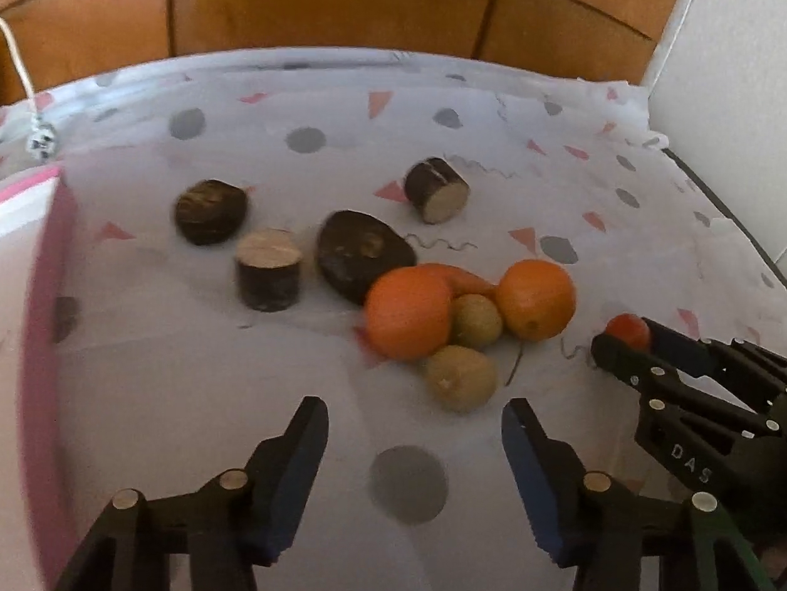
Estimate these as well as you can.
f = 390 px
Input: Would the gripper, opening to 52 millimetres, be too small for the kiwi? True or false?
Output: False.
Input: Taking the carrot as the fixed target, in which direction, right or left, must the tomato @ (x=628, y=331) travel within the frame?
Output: left
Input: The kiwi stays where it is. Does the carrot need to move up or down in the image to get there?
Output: down
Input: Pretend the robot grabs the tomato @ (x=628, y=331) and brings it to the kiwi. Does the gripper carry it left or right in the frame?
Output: left
